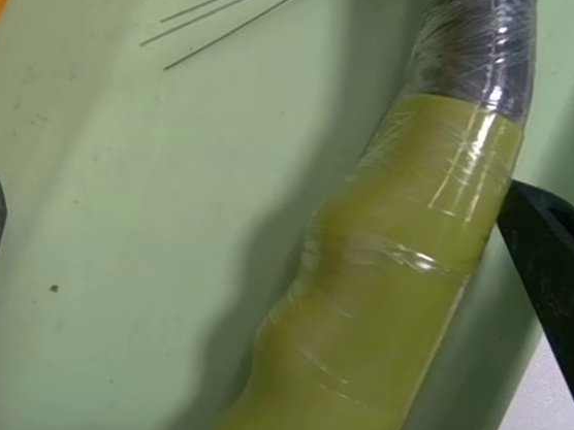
Give me the depth of pixel <332, 44>. Tell me briefly.
Pixel <332, 44> has a depth from the camera of 13.4 cm.
Give me the depth of pixel <213, 396>. Tell me briefly.
Pixel <213, 396> has a depth from the camera of 12.8 cm.
Give me the depth of pixel <318, 396>. Tell me briefly.
Pixel <318, 396> has a depth from the camera of 10.5 cm.
Give me the depth of pixel <34, 368>. Tell me briefly.
Pixel <34, 368> has a depth from the camera of 12.2 cm.
Give me the depth of pixel <394, 68>. Tell me briefly.
Pixel <394, 68> has a depth from the camera of 13.6 cm.
Give me the depth of pixel <560, 81>. Tell me briefly.
Pixel <560, 81> has a depth from the camera of 14.1 cm.
